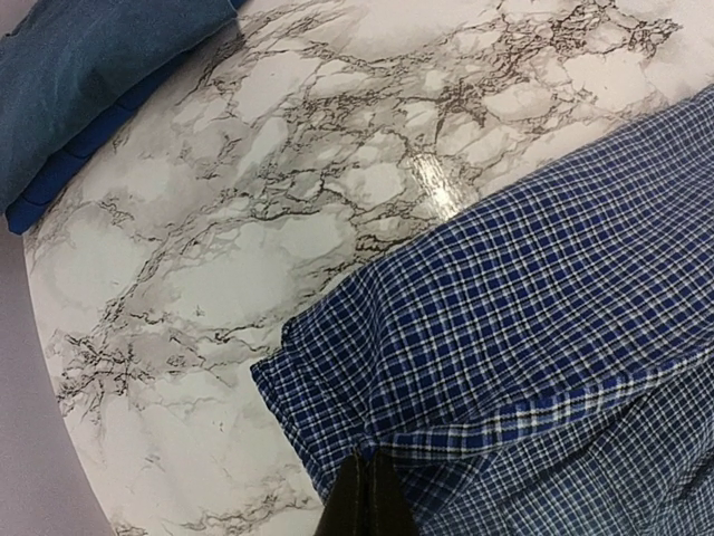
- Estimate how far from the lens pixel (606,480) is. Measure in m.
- 0.138 m
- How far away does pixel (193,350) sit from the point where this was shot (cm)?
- 19.8 cm
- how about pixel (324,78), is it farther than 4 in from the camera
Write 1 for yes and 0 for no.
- 1
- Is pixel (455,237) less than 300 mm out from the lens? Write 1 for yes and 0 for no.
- 1
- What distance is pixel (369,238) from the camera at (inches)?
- 7.3 in
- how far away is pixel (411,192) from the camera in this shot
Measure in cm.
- 18.4 cm
